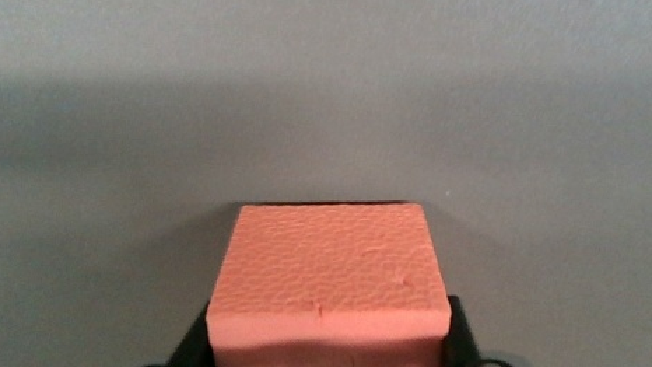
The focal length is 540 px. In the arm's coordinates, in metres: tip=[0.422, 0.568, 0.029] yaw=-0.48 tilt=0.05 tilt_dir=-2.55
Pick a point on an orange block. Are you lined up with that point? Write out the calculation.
Orange block: at (326, 296)
Spot straight below the gripper: (334, 319)
Gap right in the picture ≈ 0.000 m
Gap up in the picture ≈ 0.019 m
Picture right, in the arm's axes = (cos(yaw), sin(yaw)) = (cos(-0.48), sin(-0.48)) = (0.887, -0.462)
Picture up, in the arm's axes = (-sin(yaw), cos(yaw)) = (0.462, 0.887)
Move = gap right × picture right + gap up × picture up = 0.000 × (0.887, -0.462) + 0.019 × (0.462, 0.887) = (0.009, 0.017) m
Target = tip + move = (0.422, 0.568) + (0.009, 0.017) = (0.431, 0.585) m
Length of the move = √(0.009² + 0.017²) = 0.019 m
Lined up (within 0.02 m)? 0.019 < 0.02, so yes
